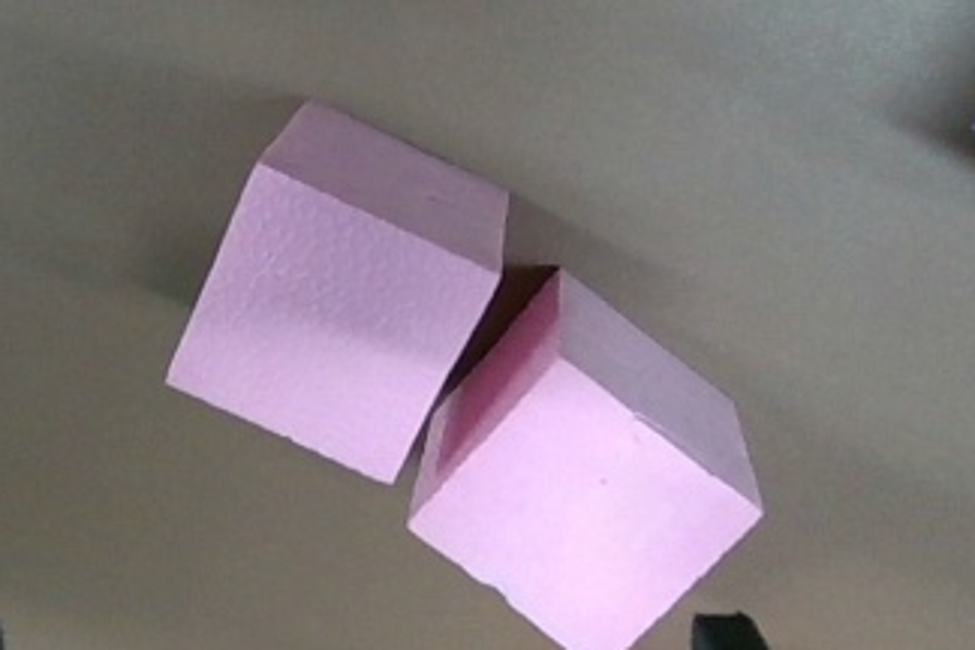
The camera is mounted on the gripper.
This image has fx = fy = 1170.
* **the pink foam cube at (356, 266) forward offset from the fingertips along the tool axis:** 9.8 centimeters.
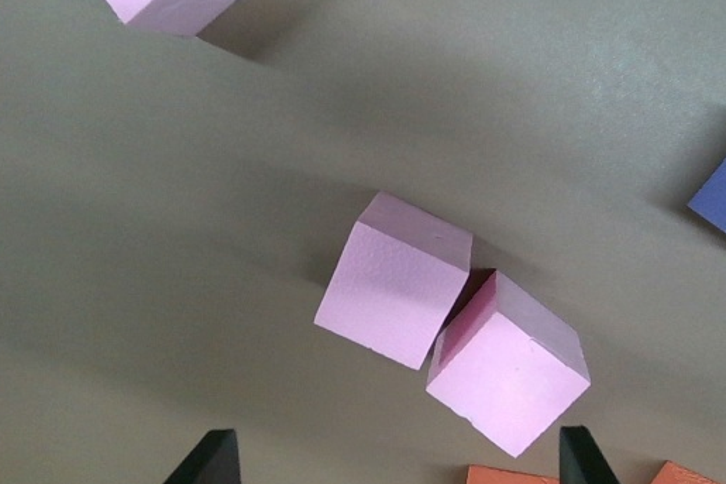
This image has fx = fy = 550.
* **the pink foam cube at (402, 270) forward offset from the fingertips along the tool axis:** 10.1 centimeters.
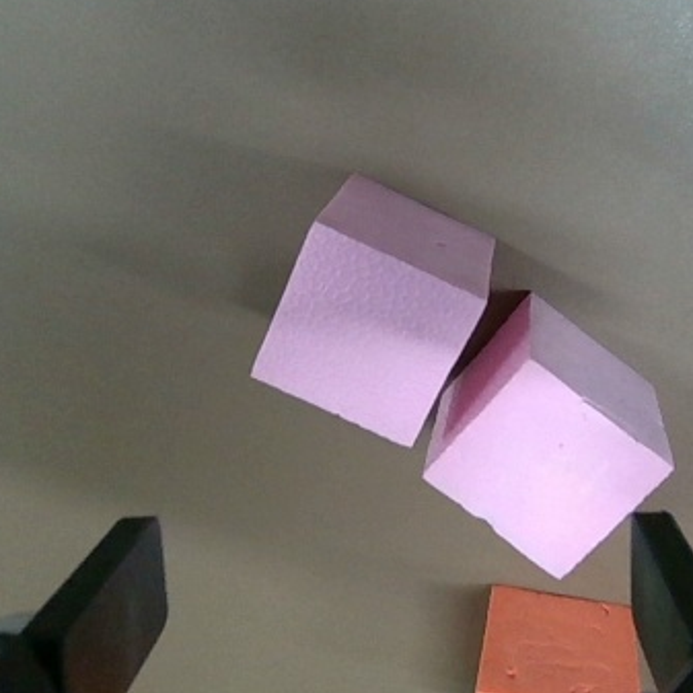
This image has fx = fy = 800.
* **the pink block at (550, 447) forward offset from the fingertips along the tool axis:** 9.4 centimeters.
